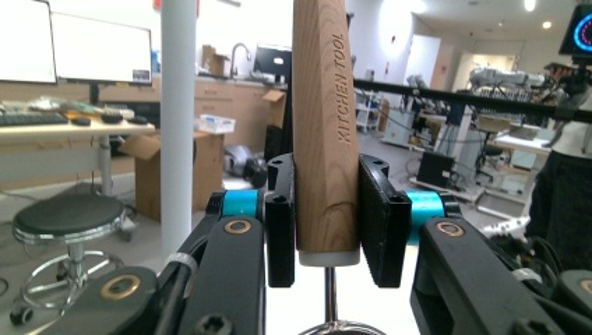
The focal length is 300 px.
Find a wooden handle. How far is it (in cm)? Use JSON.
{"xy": [326, 136], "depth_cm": 8.5}
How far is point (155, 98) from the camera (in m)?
2.44
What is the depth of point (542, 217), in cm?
127.5
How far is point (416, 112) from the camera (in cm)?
511.6
